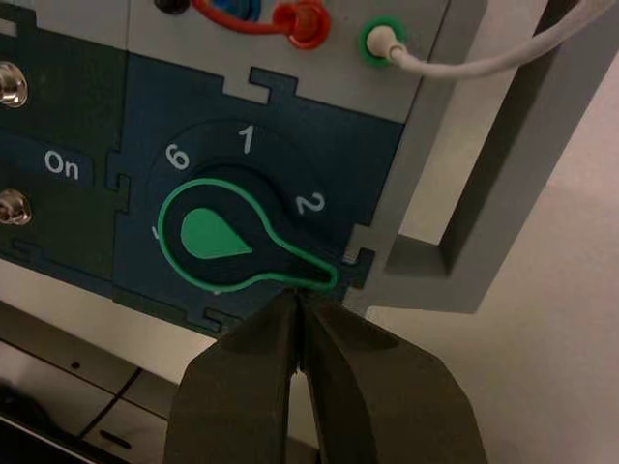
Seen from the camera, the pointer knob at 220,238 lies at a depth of 136 mm.
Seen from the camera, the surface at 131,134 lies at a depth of 149 mm.
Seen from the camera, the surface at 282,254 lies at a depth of 137 mm.
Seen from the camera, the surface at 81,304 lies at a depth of 300 mm.
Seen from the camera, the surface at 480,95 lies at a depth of 198 mm.
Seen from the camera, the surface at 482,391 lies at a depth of 271 mm.
